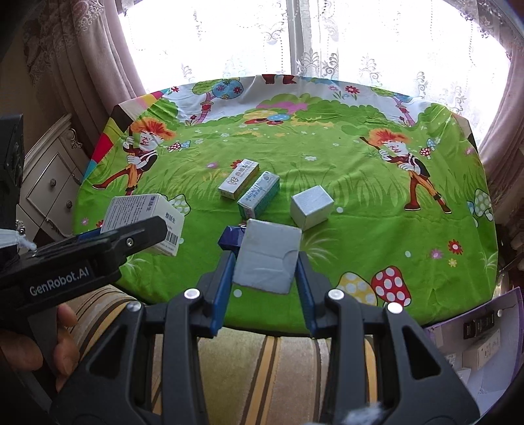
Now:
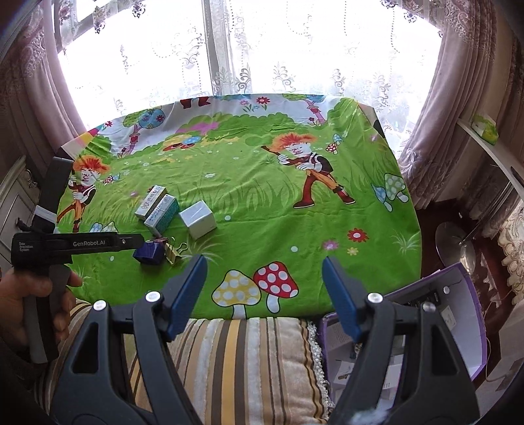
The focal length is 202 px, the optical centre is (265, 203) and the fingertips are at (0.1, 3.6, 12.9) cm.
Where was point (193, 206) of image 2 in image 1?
[308, 191]
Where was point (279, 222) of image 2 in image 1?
[394, 223]
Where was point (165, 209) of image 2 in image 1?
[268, 189]
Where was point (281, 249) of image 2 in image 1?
[396, 253]
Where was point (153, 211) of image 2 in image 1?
[249, 189]
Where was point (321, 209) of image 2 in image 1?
[426, 215]
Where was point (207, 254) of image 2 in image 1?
[319, 251]
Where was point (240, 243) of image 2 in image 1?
[355, 242]
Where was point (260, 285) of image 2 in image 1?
[377, 292]
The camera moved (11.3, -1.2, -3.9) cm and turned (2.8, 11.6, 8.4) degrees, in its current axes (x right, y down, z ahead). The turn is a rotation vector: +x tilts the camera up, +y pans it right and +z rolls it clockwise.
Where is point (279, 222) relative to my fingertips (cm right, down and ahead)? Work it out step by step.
In image 1: (394, 223)
Lens distortion: too large to triangulate
Estimated depth ≈ 32.1 cm
Right of the camera = (x − centre x) × depth ÷ focal length = (279 − 265) × 32.1 ÷ 202 = 2.2 cm
Down from the camera = (y − centre y) × depth ÷ focal length = (222 − 203) × 32.1 ÷ 202 = 3.0 cm
From the fingertips = (right, down, depth) − fingertips = (2.2, 3.0, 32.1) − (0.1, 3.6, 12.9) = (2.1, -0.6, 19.2) cm
Would the fingertips close on that exact spot? no
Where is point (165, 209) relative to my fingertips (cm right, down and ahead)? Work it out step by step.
In image 1: (268, 189)
Lens distortion: too large to triangulate
Estimated depth ≈ 30.9 cm
Right of the camera ≈ -16.6 cm
Down from the camera ≈ 1.1 cm
From the fingertips = (right, down, depth) − fingertips = (-16.6, 1.1, 30.9) − (0.1, 3.6, 12.9) = (-16.7, -2.5, 18.0) cm
Would the fingertips close on that exact spot? no
